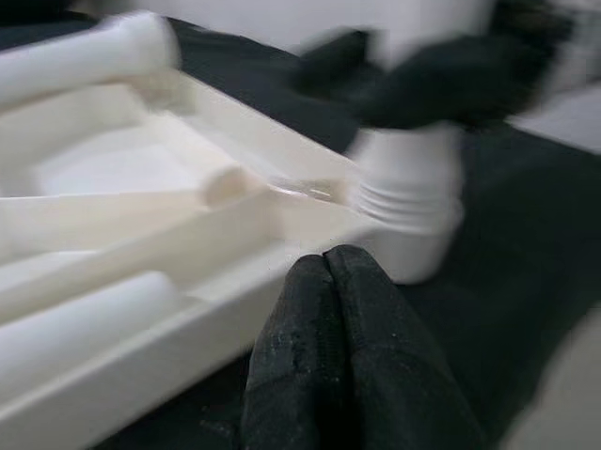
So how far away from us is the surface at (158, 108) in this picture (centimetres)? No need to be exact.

37 centimetres, roughly.

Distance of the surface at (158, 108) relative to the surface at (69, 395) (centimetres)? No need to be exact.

That's roughly 31 centimetres.

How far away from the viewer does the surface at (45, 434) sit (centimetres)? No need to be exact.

12 centimetres from the camera.

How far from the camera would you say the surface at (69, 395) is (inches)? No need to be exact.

About 5 inches.

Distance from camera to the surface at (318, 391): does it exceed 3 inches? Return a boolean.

false

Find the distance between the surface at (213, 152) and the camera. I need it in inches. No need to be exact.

Approximately 10 inches.

